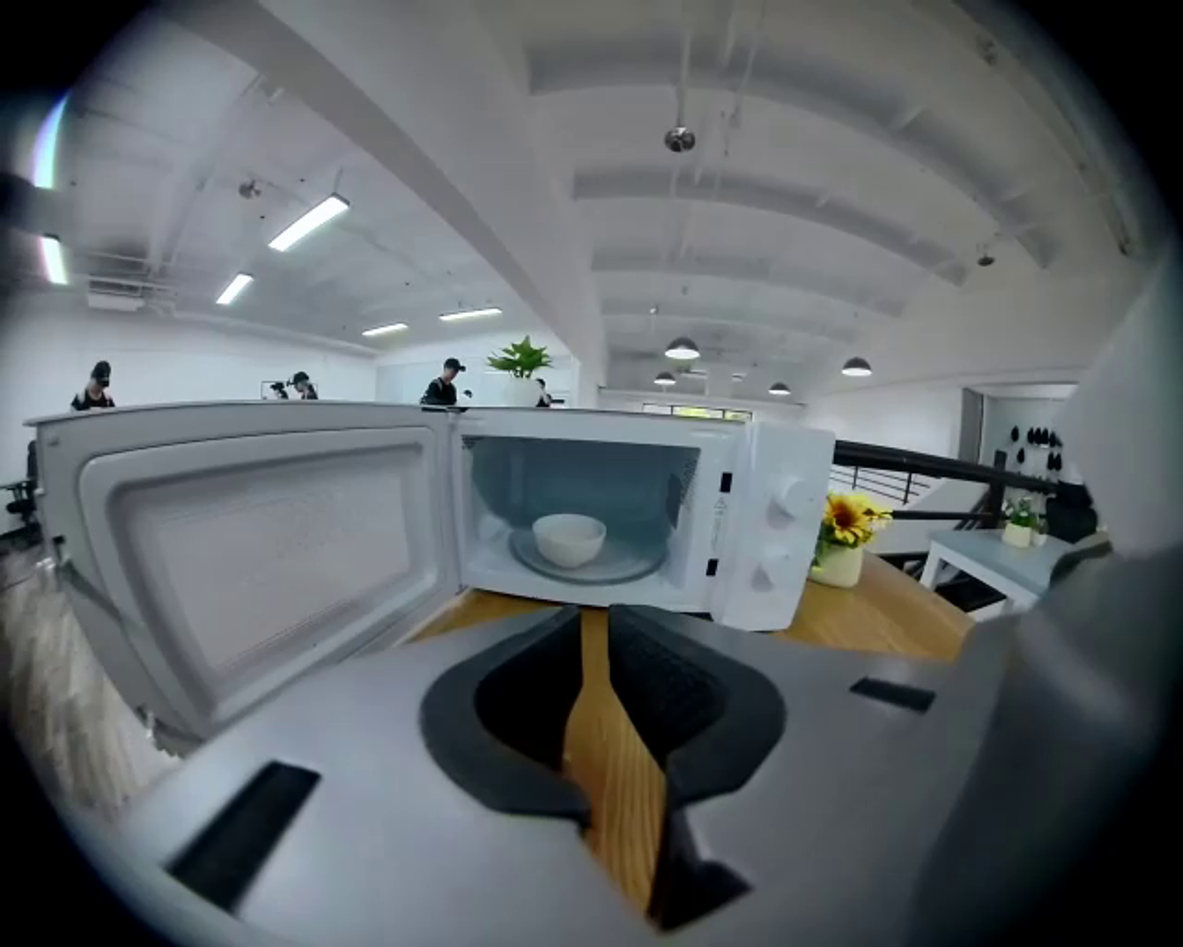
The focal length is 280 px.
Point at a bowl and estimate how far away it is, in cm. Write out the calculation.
Location: (568, 539)
Opposite edges: (535, 541), (603, 541)
Size in pixels = 603 − 535 = 68 px
Physical size ≈ 8.9 cm
Depth = focal length × physical size / size in pixels = 280 × 8.9 / 68 = 36.6 cm
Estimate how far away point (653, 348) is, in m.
5.743
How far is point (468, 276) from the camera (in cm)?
336.0
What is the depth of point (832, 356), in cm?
463.5
